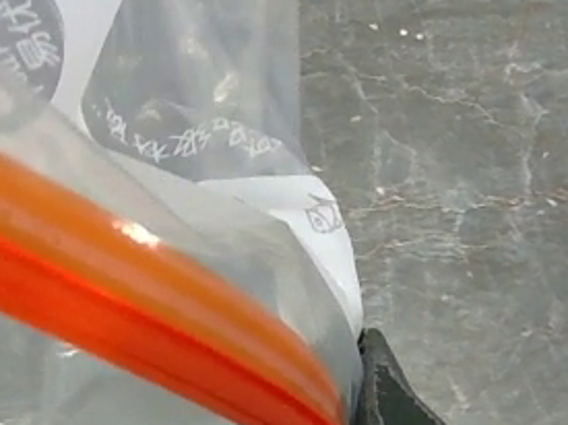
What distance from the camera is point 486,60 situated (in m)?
0.363

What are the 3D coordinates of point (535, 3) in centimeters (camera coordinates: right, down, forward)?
(11.6, -9.7, 36.7)

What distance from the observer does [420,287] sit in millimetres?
353

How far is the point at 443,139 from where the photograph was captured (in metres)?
0.359

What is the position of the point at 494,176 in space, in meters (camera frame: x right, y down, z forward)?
(0.096, -0.016, 0.359)

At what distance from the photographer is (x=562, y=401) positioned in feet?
1.158

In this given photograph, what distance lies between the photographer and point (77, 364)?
342 millimetres

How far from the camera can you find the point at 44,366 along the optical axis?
1.123 feet

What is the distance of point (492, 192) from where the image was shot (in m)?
0.359

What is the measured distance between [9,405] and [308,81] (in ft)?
0.610

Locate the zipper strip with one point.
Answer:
(13, 215)

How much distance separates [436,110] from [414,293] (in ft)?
0.272

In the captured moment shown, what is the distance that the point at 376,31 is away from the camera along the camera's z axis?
1.185ft
